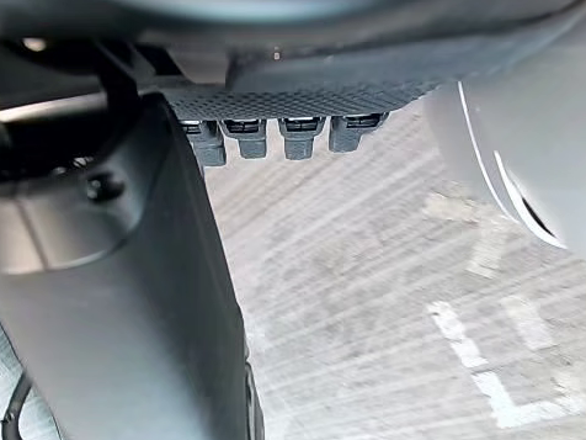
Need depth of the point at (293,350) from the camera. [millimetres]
903 mm
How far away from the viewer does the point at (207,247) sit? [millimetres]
69 mm
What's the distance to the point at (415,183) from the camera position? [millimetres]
648 mm
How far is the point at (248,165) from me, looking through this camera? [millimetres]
759 mm
